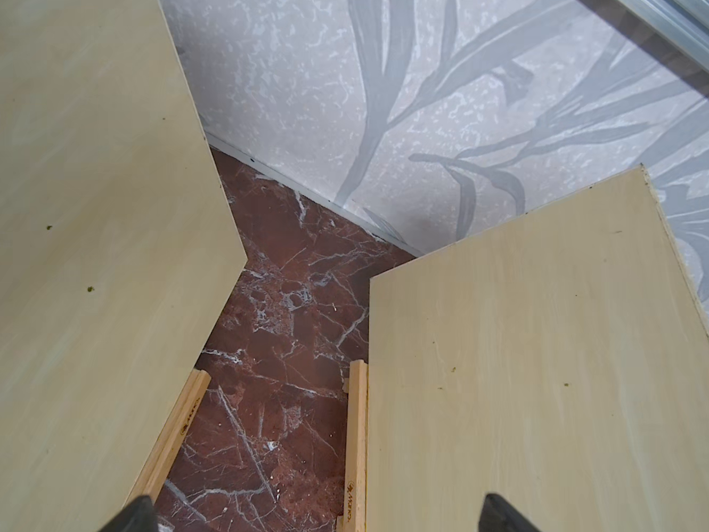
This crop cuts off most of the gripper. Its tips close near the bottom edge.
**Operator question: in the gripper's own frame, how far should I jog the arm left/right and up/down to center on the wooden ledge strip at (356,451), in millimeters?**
Right by 41 millimeters, then down by 207 millimeters.

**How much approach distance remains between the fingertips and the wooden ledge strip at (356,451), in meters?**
0.211 meters.

